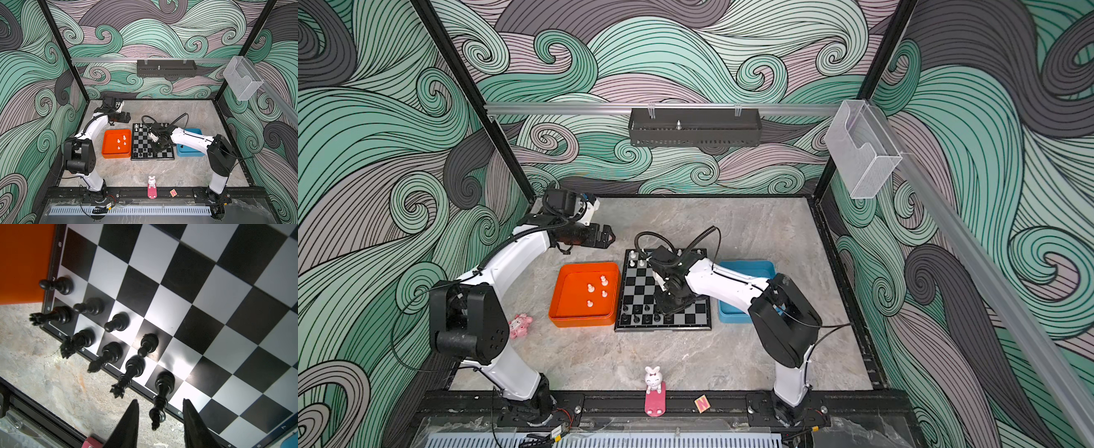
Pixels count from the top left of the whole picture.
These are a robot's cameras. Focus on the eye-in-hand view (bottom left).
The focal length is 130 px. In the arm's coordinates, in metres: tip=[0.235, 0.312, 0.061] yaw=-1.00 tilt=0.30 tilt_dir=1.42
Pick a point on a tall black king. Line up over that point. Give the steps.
Tall black king: at (163, 385)
Where the gripper would land: (162, 393)
Offset right in the image: about -0.002 m
Offset up in the image: about -0.003 m
Image right, in the arm's axes = (cos(yaw), sin(yaw)) = (cos(-1.00), sin(-1.00)) = (0.540, -0.841)
Image up, in the arm's axes = (-sin(yaw), cos(yaw)) = (0.841, 0.540)
Move = offset right * image right + offset up * image up = -0.002 * (0.540, -0.841) + (-0.003) * (0.841, 0.540) = (-0.004, 0.000) m
Target = tip + move = (0.235, 0.312) + (-0.004, 0.000) = (0.231, 0.312) m
Distance to move = sqrt((-0.004)^2 + 0.000^2) = 0.004 m
Lined up before the move (within 0.02 m)? 0.004 < 0.02, so yes
